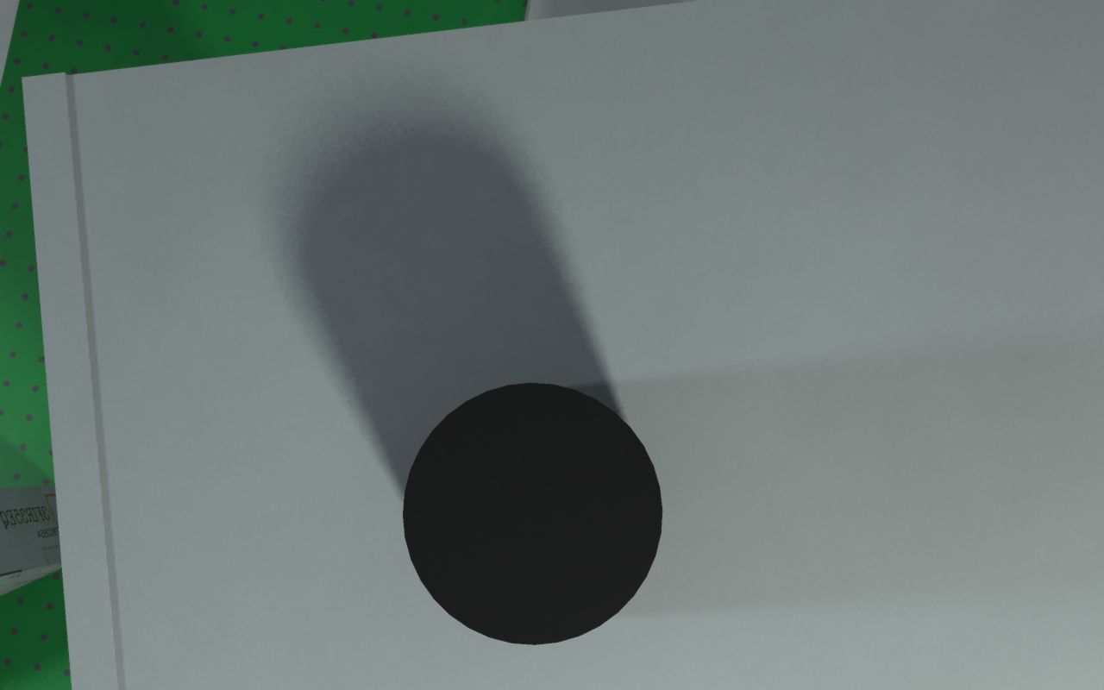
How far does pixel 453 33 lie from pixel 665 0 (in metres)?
0.36

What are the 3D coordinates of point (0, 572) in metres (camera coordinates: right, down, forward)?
(-0.222, 0.092, 0.464)

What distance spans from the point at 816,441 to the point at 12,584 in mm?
419

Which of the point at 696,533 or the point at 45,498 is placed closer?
the point at 696,533

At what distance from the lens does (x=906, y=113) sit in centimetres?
24.2

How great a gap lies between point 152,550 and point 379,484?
0.05m

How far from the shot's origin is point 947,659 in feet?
0.76

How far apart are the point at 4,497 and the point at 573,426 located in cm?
37.8

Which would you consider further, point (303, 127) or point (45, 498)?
point (45, 498)

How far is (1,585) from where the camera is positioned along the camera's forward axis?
49.8 centimetres

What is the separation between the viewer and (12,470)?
554 mm

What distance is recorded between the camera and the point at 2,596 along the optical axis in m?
0.55

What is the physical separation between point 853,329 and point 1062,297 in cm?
4.4

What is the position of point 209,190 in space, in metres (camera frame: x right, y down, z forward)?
(-0.072, -0.032, 0.240)

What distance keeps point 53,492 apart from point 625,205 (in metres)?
0.41

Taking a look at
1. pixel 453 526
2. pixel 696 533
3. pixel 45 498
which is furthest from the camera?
pixel 45 498

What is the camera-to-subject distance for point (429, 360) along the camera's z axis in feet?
0.78

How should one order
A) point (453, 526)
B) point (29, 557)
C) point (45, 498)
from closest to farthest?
point (453, 526) < point (29, 557) < point (45, 498)

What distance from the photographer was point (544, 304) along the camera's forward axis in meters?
0.24

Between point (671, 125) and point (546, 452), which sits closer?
point (546, 452)

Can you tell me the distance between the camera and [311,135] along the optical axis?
0.24 m

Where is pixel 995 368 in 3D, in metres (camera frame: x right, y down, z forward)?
(0.091, 0.005, 0.237)

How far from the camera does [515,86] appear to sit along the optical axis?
242 millimetres
